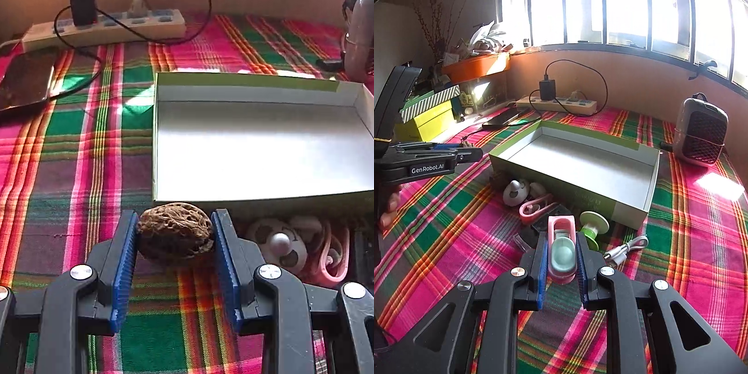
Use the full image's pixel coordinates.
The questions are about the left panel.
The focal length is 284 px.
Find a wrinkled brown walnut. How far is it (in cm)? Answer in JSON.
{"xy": [175, 238], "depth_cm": 10.2}
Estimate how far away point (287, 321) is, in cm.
5.6
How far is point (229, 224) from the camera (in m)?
0.10
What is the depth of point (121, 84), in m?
0.32
